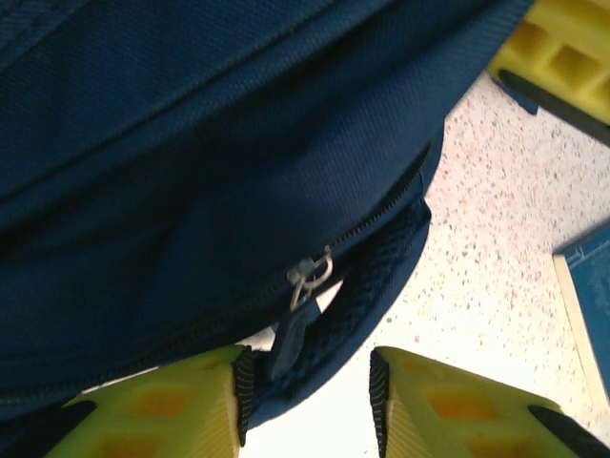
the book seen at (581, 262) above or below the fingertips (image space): above
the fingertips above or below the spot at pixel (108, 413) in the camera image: above
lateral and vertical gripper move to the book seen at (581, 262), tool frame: 20.6 centimetres right and 7.7 centimetres down
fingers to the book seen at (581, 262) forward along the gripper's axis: 17.3 centimetres
